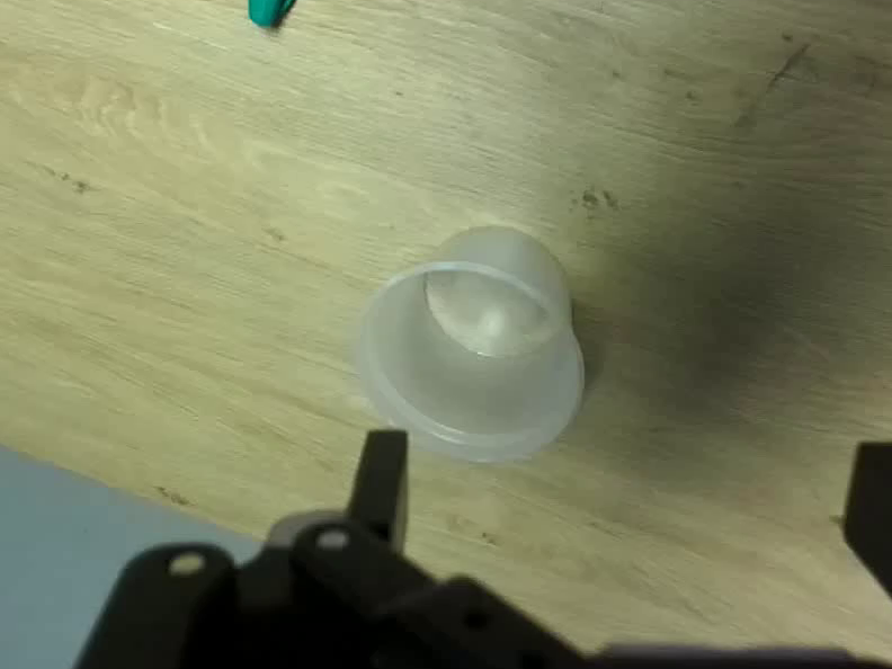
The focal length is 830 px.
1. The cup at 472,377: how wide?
117 millimetres
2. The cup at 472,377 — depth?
465 millimetres
